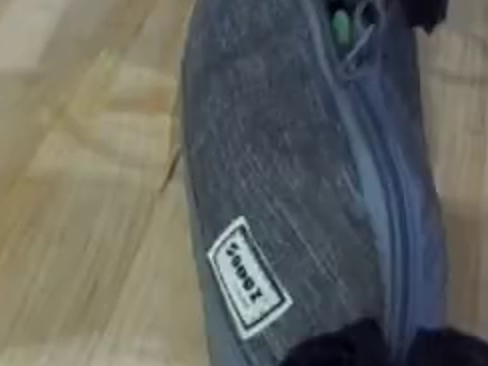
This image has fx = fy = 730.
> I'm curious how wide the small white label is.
0.018 m.
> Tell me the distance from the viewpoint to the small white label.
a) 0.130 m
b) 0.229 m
b
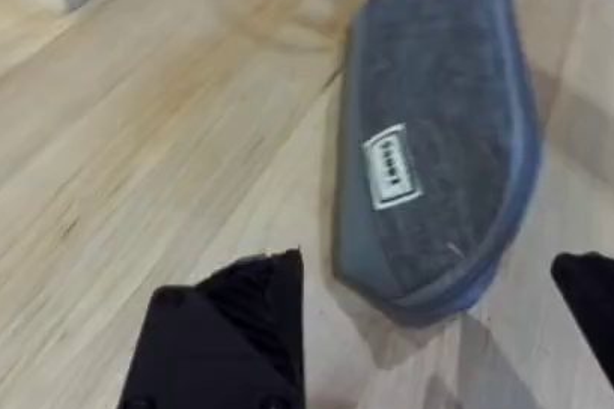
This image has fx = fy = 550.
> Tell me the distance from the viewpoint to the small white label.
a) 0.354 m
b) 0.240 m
b
